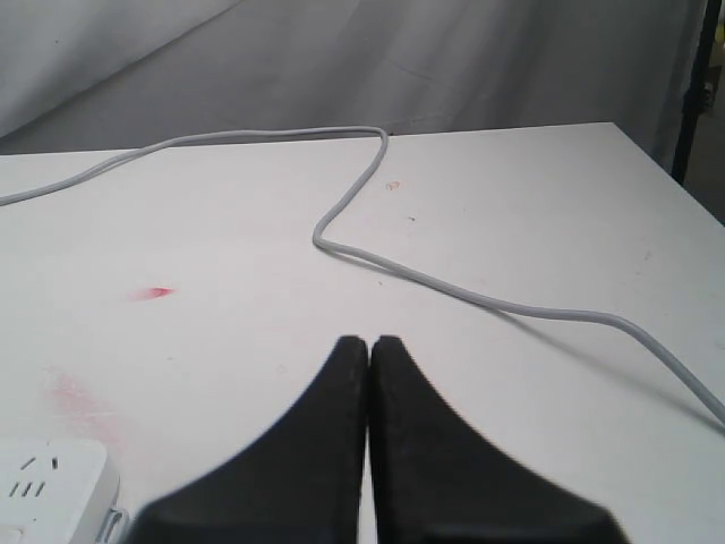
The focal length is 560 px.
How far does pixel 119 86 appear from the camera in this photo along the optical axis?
2.856 ft

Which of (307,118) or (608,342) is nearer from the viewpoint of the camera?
(608,342)

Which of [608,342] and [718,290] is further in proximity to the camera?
[718,290]

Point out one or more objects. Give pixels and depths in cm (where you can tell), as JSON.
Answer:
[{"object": "power strip", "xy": [51, 477], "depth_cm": 27.2}, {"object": "cord", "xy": [476, 297]}]

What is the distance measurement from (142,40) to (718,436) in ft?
2.782

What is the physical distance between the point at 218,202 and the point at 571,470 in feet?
1.307

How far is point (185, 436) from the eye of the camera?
325 millimetres

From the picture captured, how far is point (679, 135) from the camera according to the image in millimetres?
1024

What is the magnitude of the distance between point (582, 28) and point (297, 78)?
477mm

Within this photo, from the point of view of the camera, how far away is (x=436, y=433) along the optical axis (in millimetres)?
78

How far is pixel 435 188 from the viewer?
1.838 ft

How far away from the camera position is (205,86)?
89.2 centimetres

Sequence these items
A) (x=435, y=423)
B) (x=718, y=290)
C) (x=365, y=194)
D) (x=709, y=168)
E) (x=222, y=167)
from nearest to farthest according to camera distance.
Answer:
(x=435, y=423)
(x=718, y=290)
(x=365, y=194)
(x=222, y=167)
(x=709, y=168)

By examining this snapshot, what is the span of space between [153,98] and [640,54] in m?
0.809

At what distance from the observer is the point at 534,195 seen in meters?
0.541

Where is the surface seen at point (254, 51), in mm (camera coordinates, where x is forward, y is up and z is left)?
(875, 305, 167)

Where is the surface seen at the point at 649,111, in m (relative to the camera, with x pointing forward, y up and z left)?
(1.010, 0.244, -0.517)

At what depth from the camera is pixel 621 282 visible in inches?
16.71
